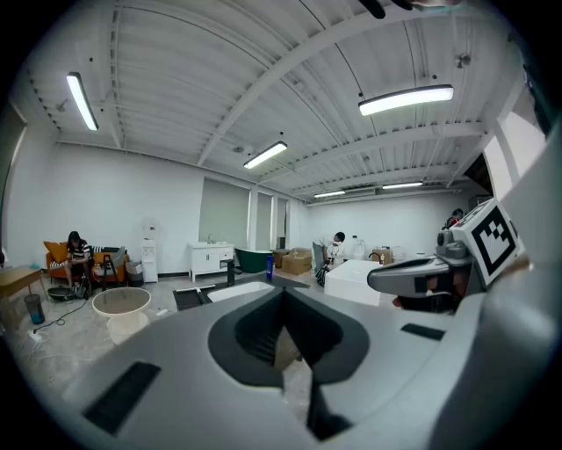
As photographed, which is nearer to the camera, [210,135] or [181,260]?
[210,135]

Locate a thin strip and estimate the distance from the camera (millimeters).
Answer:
(199,294), 589 millimeters

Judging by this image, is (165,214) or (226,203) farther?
(226,203)

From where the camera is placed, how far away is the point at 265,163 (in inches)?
122.35

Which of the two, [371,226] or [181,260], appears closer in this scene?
[181,260]

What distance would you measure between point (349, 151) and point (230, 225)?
3.41m

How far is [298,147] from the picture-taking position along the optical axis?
7.891 ft

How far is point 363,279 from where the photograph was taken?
2.21 metres

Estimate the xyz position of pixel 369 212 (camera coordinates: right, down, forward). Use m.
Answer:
(3.250, -0.478, 4.407)

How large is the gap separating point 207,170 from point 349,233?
5297 mm

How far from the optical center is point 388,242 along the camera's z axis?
3.90 metres

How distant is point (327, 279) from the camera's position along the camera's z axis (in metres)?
1.71

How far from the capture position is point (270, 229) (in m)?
4.77

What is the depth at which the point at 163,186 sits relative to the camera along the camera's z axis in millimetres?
2279

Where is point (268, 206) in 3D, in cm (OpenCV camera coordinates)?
(-49.3, -68.6, 473.1)

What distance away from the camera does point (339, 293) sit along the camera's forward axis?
5.256ft

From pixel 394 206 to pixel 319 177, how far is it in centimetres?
292.0

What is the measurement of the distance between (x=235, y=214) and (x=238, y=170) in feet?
4.16
